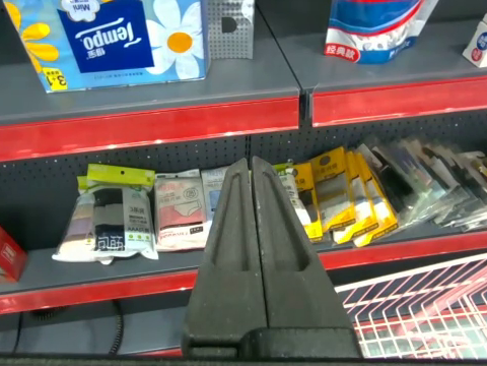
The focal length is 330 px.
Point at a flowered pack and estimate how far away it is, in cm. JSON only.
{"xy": [98, 42], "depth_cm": 37.5}
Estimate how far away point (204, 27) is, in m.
0.393
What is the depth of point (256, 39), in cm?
50.5
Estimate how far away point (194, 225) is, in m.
0.754
